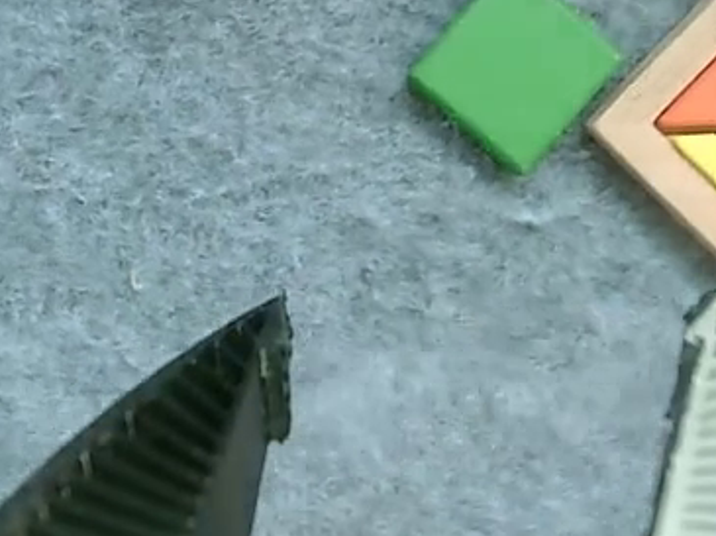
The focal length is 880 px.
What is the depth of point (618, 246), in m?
0.211
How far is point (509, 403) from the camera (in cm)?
21.4
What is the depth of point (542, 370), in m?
0.214
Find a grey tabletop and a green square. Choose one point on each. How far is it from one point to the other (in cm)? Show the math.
Grey tabletop: at (6, 18), depth: about 20.9 cm
Green square: at (514, 63), depth: about 19.8 cm
Gap across the image: about 11.8 cm
Depth gap = 20.9 - 19.8 = 1.1 cm
Straight-line distance = sqrt(gap across the image^2 + depth gap^2) = sqrt(11.8^2 + 1.1^2) = 11.9 cm
